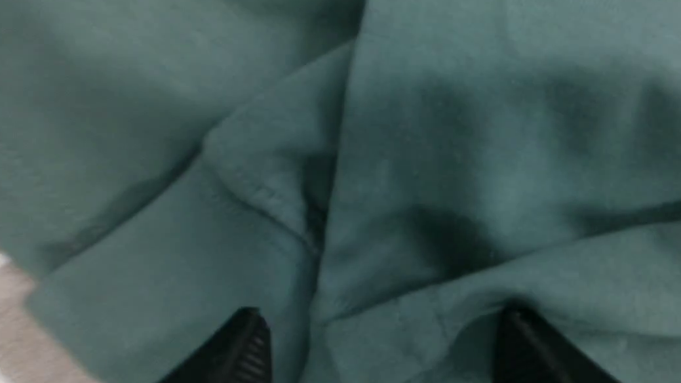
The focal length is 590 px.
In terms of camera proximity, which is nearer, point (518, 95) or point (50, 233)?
point (518, 95)

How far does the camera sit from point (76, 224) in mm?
136

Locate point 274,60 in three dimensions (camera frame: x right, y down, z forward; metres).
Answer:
(-0.013, -0.026, 0.121)

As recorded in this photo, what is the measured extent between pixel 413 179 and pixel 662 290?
5.0cm

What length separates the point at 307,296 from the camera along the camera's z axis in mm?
127

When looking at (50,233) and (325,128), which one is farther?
(50,233)

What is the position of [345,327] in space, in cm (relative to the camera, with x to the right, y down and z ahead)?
(0.1, 2.7, 11.8)

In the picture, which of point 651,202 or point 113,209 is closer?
point 651,202

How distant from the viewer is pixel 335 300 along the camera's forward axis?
12.0 cm

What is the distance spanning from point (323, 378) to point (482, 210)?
4.9cm

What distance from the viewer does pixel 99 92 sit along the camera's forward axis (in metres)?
0.126

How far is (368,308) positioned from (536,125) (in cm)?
4.9

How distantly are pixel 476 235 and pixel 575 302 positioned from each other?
0.85 inches

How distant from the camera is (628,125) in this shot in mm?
105

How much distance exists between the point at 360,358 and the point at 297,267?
0.023 metres

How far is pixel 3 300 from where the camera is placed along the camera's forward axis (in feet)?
0.473

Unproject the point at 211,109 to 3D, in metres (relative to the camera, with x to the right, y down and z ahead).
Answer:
(-0.027, -0.017, 0.125)

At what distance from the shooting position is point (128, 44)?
0.123 metres

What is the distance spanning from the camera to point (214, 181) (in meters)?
0.130

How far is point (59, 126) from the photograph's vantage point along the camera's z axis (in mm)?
129

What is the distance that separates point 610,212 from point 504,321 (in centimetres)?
2.9
